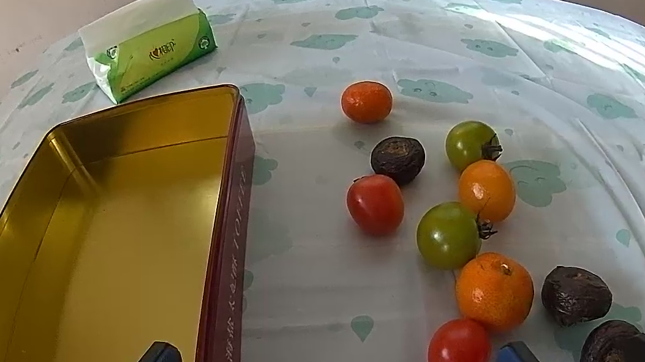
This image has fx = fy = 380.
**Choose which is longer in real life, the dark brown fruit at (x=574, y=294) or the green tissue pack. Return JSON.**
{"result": "green tissue pack"}

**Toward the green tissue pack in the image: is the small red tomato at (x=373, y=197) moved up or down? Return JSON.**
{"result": "up"}

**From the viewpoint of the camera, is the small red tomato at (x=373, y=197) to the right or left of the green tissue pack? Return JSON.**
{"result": "right"}

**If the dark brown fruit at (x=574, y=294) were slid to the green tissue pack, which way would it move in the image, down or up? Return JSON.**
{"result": "up"}

